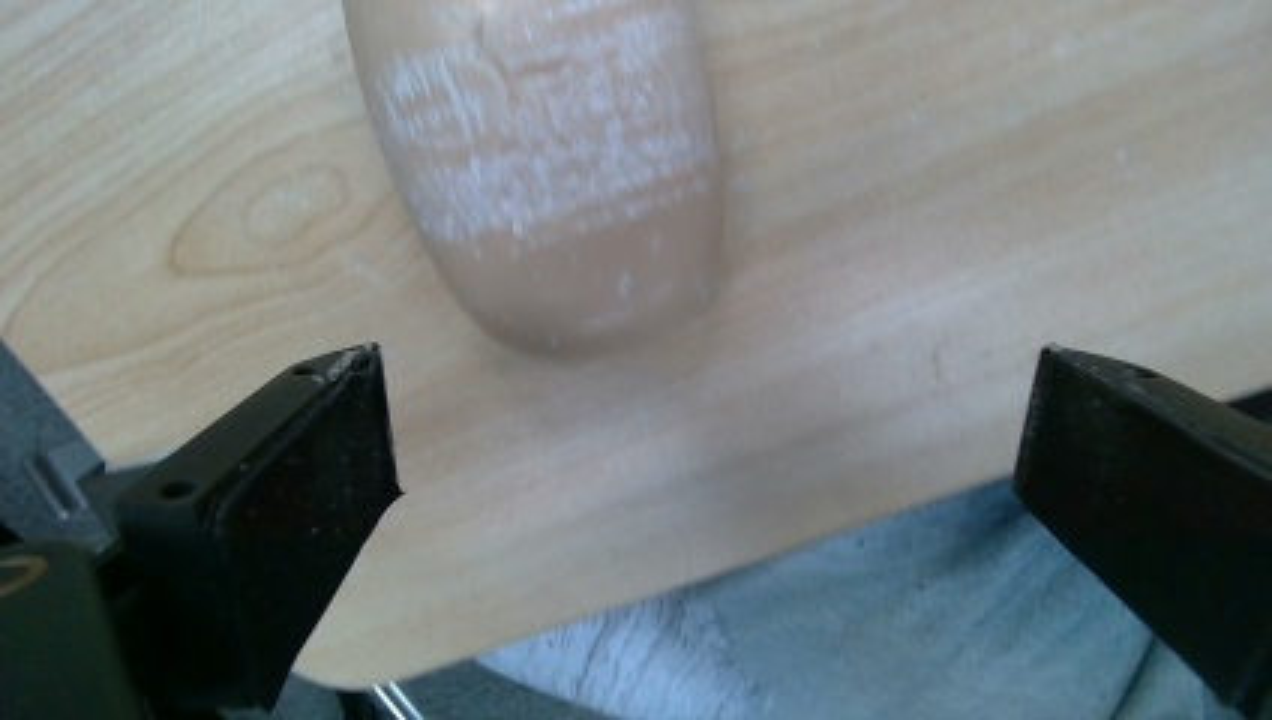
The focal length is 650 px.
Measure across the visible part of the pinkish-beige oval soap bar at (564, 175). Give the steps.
Physical size ≈ 5.6 cm
Edge pixels: (394, 175), (718, 175)
Size in the image = 718 − 394 = 324 px
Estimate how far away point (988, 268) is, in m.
0.137
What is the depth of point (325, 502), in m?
0.076
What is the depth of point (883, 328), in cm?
14.2
